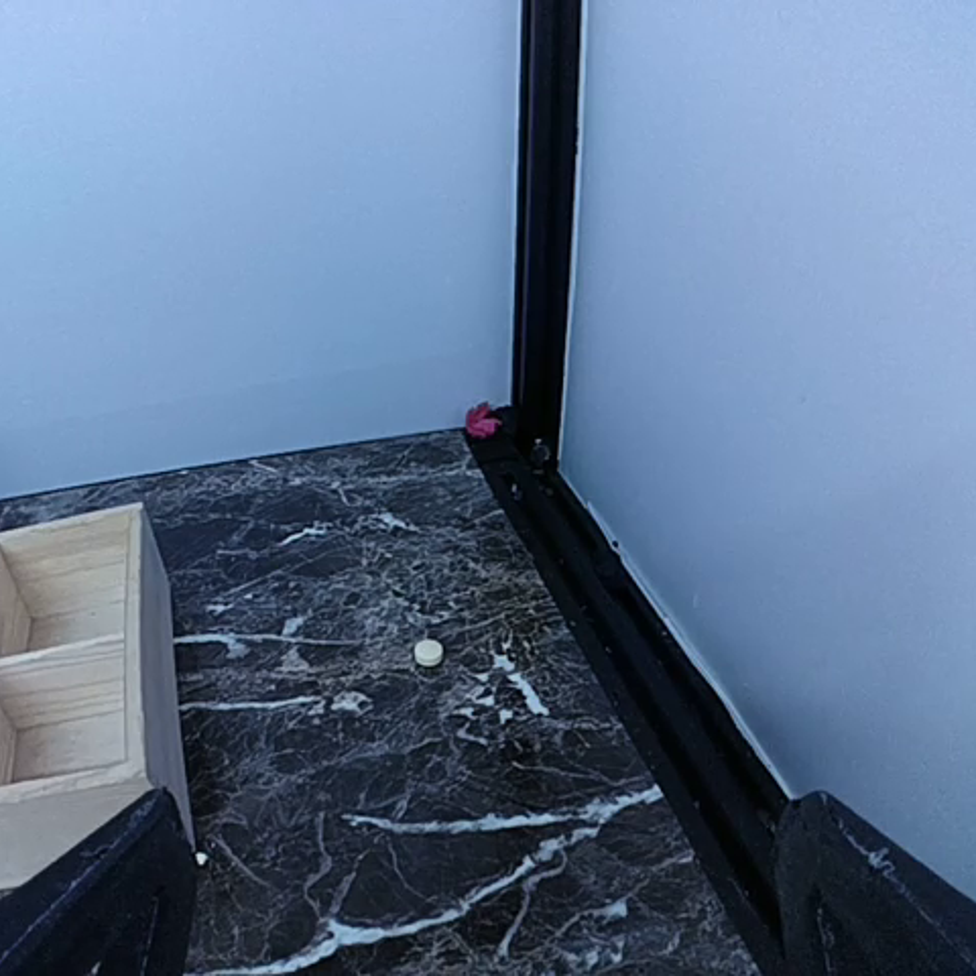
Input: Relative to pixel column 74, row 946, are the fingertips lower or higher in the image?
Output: Higher.
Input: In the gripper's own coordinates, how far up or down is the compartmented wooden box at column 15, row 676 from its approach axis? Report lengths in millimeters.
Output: Down by 78 mm.
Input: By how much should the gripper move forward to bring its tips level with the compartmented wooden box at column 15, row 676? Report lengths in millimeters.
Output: 111 mm.
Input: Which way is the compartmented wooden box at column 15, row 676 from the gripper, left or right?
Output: Left.
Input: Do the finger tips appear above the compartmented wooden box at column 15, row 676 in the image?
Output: No.
